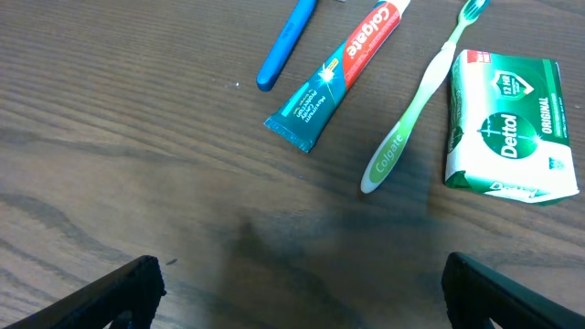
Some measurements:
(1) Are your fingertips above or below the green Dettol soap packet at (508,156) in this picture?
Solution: below
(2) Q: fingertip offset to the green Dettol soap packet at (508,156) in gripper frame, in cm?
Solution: right by 11.0 centimetres, up by 1.0 centimetres and forward by 6.6 centimetres
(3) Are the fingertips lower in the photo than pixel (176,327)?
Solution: no
